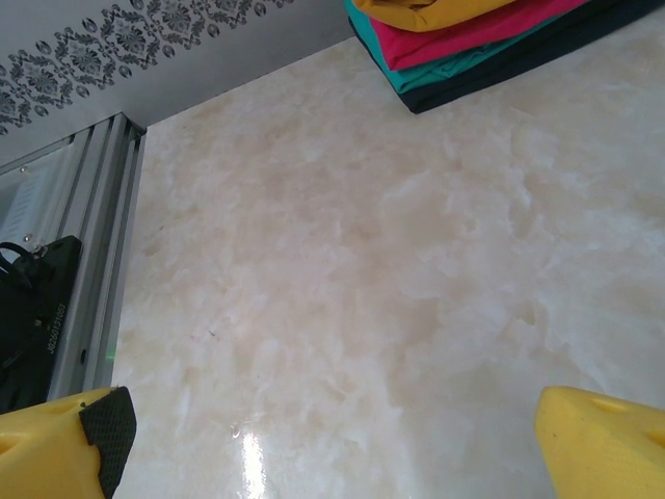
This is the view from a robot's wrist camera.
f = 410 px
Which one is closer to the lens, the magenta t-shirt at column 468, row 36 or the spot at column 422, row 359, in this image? the spot at column 422, row 359
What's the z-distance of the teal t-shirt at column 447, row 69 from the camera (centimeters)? about 31.9 centimetres
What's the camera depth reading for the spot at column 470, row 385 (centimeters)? about 20.2 centimetres
